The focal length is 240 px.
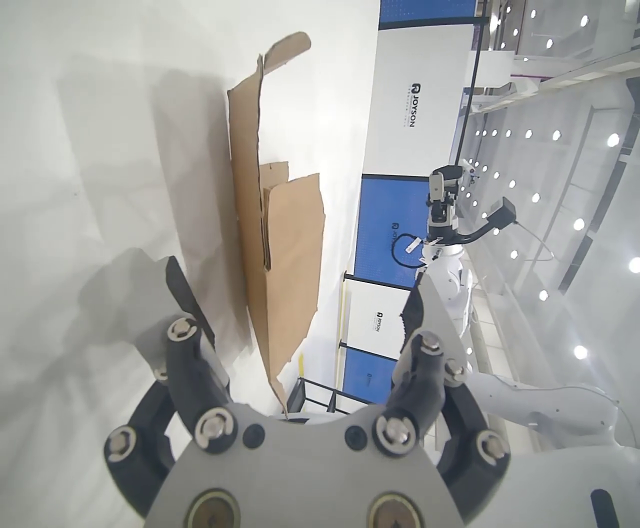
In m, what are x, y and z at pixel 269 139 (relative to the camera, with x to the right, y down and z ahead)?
(-0.029, -0.102, 0.188)

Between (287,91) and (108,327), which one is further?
(287,91)

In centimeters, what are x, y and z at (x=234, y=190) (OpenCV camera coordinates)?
(-4.7, -5.1, 15.6)

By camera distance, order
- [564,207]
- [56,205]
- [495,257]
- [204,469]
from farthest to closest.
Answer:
[495,257] → [564,207] → [56,205] → [204,469]

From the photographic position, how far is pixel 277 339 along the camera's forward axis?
0.485ft

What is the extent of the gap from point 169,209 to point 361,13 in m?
0.445

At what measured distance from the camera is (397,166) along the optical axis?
2.716m

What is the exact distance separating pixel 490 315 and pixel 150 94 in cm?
691.9

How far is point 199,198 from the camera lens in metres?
0.133

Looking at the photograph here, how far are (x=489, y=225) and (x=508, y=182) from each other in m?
7.276

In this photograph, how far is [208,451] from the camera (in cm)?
5.2

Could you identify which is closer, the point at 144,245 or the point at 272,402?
the point at 144,245

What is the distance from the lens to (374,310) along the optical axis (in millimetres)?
3664

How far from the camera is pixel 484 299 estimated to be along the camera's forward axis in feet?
18.675

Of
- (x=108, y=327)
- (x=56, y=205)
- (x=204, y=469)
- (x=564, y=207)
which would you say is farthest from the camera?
(x=564, y=207)

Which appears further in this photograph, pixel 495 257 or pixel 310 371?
pixel 495 257

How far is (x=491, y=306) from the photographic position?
5453 mm

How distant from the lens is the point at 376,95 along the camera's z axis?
2.500m

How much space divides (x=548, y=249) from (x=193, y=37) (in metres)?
6.635

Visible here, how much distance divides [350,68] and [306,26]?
180 mm

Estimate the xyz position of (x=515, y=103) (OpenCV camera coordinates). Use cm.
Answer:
(479.1, -376.2, 503.3)

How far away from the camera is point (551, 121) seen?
4525mm

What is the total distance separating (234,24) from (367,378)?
15.291 ft
